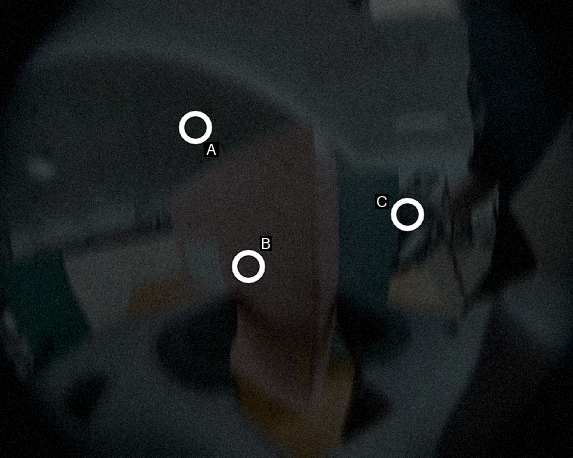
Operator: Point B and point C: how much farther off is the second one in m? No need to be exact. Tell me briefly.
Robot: Roughly 0.1 metres.
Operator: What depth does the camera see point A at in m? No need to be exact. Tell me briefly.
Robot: Somewhere near 2.8 metres.
